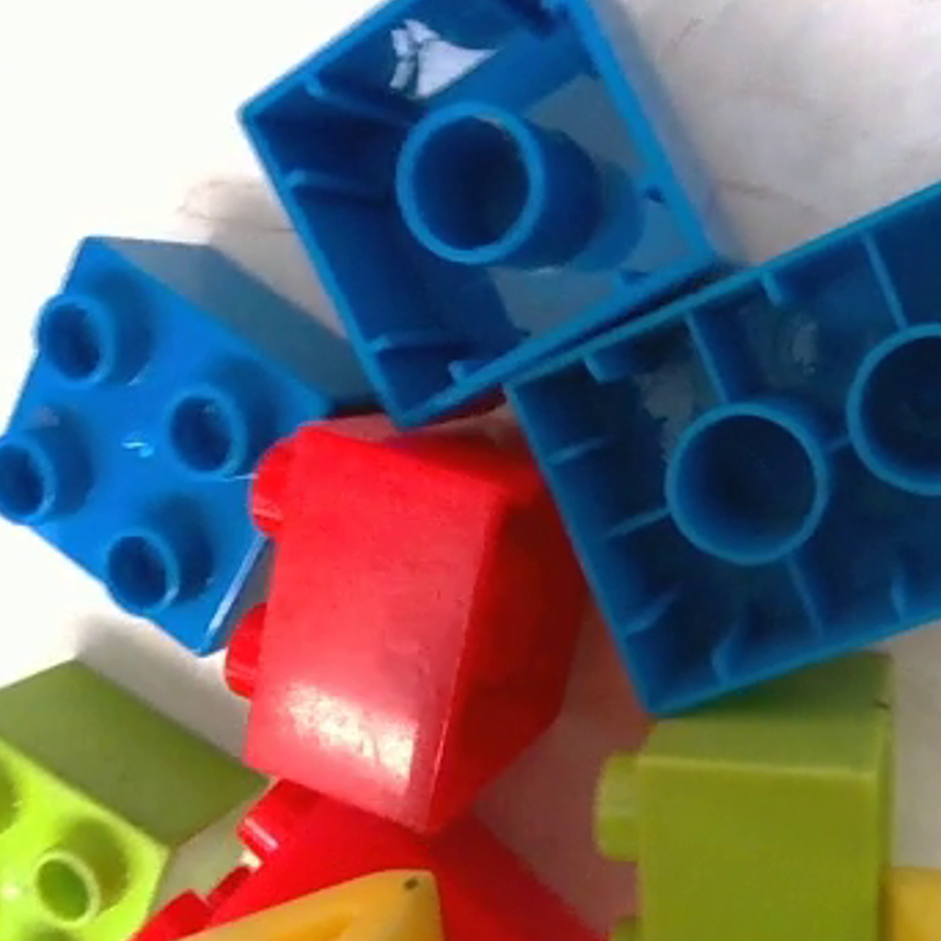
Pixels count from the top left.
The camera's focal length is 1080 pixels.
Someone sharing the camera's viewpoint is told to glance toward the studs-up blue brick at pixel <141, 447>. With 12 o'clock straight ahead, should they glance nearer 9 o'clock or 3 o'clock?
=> 9 o'clock
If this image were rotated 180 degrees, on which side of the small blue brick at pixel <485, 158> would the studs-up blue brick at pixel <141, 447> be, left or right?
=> right
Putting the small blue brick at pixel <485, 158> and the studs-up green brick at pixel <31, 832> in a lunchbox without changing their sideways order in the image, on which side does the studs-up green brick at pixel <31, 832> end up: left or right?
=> left
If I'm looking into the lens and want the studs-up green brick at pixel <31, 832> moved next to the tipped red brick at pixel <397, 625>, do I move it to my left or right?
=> left
